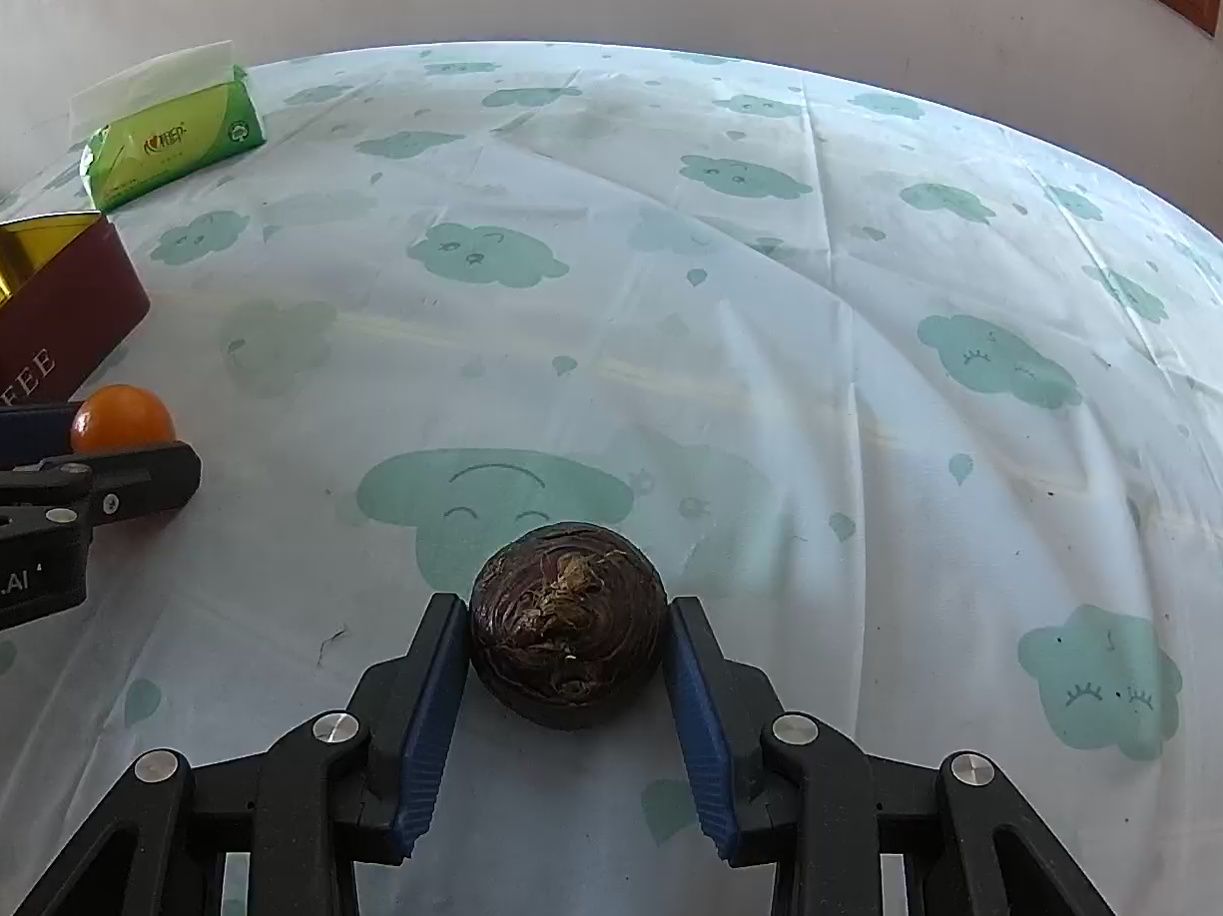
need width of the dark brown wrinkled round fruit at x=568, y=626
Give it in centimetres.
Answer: about 3.7 cm
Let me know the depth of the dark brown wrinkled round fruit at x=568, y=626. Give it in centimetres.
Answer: about 10.5 cm
